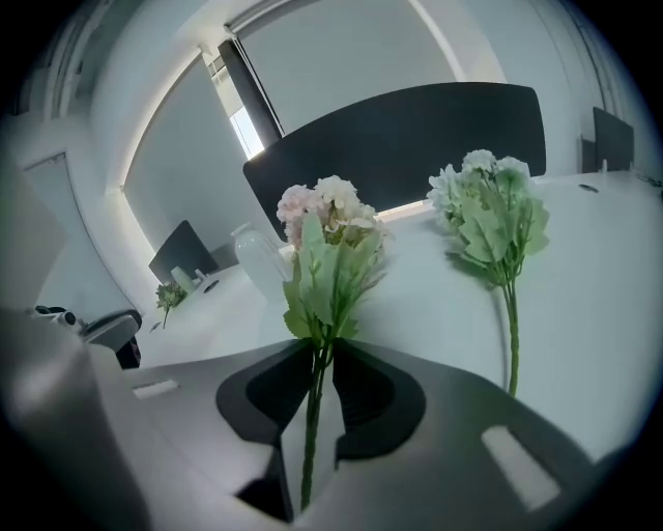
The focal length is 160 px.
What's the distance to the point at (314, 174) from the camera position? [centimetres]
About 31.2 cm.

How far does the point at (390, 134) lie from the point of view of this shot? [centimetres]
That's 24.1 cm.

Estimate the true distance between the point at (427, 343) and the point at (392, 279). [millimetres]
Somewhere around 91 mm.

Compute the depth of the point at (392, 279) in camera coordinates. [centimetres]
I'd say 18.5 cm.

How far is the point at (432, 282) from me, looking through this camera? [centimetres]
The depth is 15.4 cm.

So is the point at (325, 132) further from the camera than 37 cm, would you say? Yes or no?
No.

